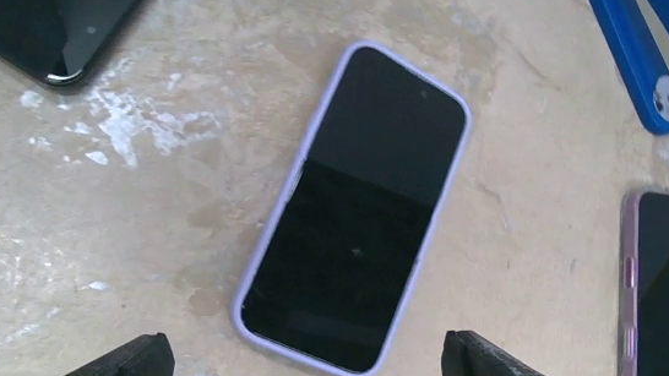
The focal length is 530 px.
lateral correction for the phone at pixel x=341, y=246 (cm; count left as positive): -1
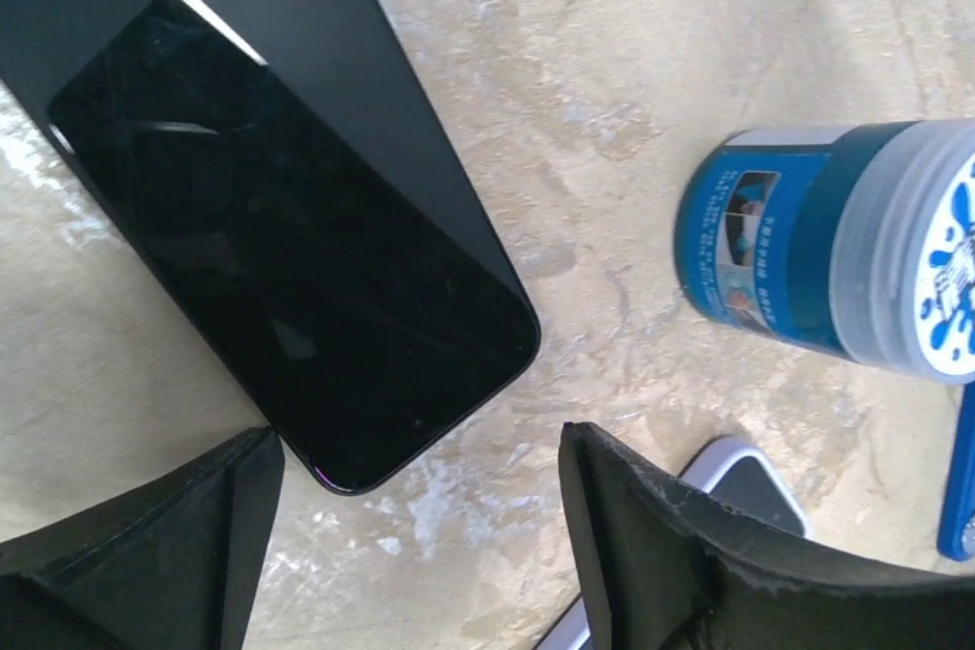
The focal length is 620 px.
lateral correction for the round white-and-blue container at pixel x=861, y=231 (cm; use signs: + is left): -10
